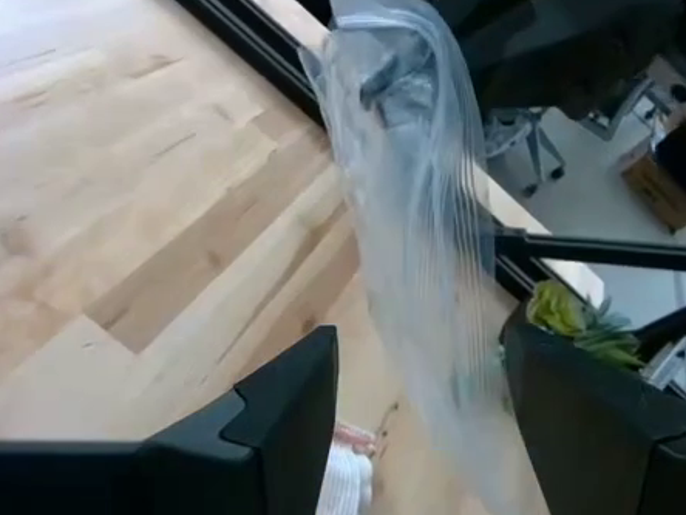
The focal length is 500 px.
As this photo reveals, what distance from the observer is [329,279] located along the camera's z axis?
1.485 ft

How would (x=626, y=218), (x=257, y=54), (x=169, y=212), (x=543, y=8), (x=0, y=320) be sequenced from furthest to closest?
(x=626, y=218) > (x=257, y=54) > (x=169, y=212) > (x=0, y=320) > (x=543, y=8)

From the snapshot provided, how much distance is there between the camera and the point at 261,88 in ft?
1.803

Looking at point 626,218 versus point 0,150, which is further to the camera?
point 626,218

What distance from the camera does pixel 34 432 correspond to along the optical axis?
0.938 ft

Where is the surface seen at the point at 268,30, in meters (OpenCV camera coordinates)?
(-0.086, -0.265, 0.590)

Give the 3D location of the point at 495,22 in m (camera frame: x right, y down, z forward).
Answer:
(0.043, -0.067, 0.139)

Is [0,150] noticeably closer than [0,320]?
No

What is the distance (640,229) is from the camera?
3021mm

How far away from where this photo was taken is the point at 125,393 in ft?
1.047

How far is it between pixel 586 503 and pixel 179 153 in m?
0.432

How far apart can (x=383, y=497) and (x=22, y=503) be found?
0.369m

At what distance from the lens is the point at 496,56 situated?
0.138 meters

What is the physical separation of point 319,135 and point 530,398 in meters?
0.498

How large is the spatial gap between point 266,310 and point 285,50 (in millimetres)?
334

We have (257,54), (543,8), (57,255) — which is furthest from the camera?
(257,54)

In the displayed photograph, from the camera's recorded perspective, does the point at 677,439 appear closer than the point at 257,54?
Yes

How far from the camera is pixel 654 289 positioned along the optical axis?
9.068 ft

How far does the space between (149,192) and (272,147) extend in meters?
0.144

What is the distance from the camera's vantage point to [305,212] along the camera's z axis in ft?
1.585

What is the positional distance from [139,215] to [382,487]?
0.900ft

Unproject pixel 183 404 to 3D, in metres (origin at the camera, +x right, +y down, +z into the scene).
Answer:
(-0.103, 0.096, 0.333)

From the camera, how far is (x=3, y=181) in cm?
35.3
